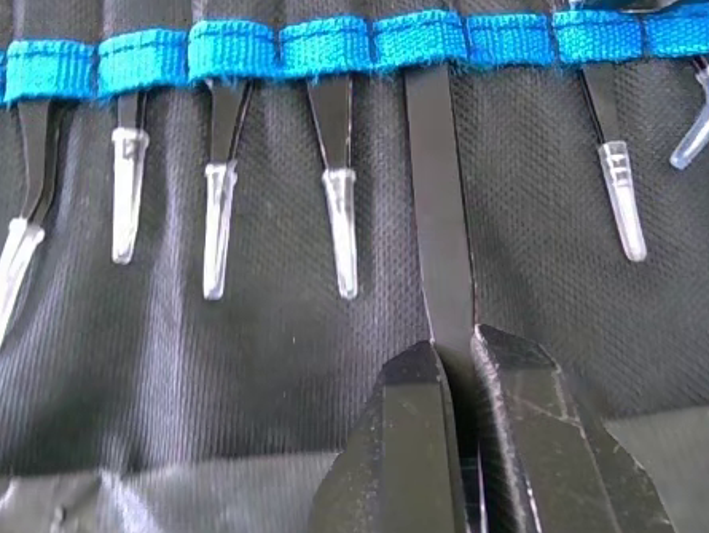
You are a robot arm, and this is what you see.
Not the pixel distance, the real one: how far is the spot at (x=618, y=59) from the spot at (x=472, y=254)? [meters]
0.052
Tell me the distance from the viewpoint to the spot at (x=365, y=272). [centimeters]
11.5
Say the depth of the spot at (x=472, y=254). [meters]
0.110
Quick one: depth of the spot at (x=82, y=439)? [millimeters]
114
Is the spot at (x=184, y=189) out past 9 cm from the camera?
Yes
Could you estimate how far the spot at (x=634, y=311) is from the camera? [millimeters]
114
